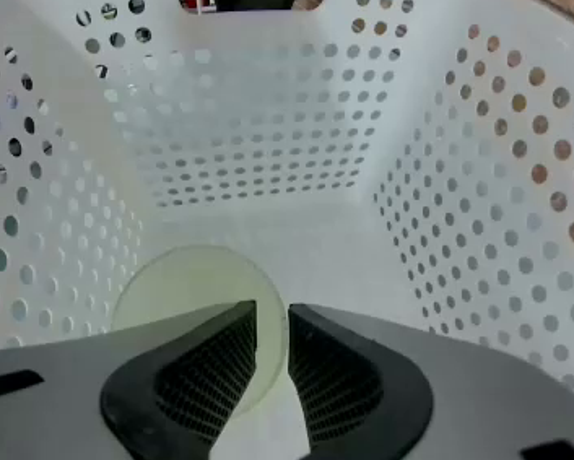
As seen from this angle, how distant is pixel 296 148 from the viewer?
18.7 cm

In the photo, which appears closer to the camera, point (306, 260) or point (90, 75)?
point (90, 75)

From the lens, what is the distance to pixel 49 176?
0.098 meters

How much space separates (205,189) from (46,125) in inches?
5.17

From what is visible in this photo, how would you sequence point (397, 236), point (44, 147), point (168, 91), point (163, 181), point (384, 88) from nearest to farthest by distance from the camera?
point (44, 147) → point (168, 91) → point (384, 88) → point (163, 181) → point (397, 236)

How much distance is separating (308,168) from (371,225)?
89 mm

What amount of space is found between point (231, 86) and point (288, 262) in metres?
0.158

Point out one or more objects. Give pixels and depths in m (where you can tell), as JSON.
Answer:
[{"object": "white perforated basket", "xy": [269, 114], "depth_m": 0.155}, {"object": "pale yellow-green cup", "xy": [182, 298]}]

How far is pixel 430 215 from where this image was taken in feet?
0.557

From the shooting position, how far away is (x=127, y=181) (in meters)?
0.169

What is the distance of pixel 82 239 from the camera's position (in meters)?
0.129

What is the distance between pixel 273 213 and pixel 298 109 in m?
0.112

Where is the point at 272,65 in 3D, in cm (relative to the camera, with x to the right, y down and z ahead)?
(-0.8, -9.7, 12.5)

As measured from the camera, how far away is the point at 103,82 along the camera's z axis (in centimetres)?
10.5

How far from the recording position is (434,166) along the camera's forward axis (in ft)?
0.507

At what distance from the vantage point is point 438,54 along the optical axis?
0.390 feet

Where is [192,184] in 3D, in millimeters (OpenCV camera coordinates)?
(-80, -37, 197)

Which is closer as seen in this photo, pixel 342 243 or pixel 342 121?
pixel 342 121
